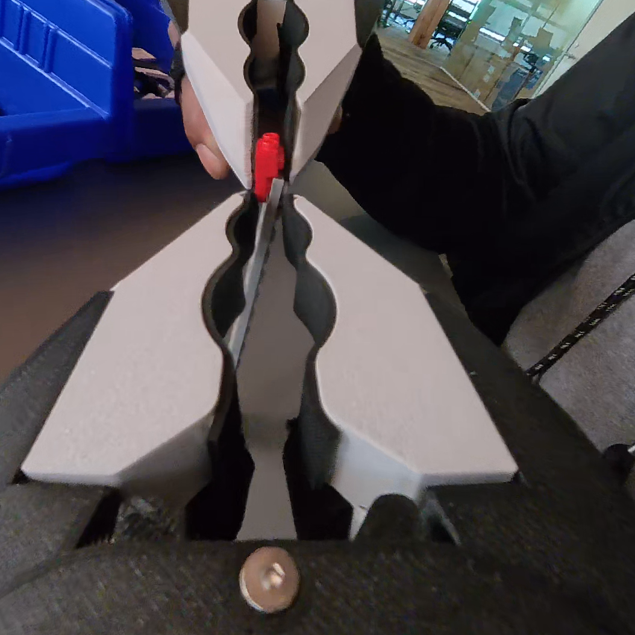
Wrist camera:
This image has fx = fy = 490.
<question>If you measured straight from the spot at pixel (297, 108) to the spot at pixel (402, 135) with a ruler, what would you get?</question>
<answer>8.1 inches</answer>
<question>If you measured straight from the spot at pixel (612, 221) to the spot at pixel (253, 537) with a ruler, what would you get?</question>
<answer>11.0 inches</answer>
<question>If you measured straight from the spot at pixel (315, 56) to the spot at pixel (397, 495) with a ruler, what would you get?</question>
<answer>5.7 inches</answer>
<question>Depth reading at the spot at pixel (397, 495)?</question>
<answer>2.6 inches</answer>
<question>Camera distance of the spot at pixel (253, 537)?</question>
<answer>7.4 inches</answer>
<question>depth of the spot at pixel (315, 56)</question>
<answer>6.2 inches</answer>
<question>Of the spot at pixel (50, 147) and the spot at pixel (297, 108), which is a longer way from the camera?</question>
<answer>the spot at pixel (50, 147)</answer>
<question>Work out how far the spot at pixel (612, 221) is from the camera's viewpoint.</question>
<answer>12.4 inches</answer>
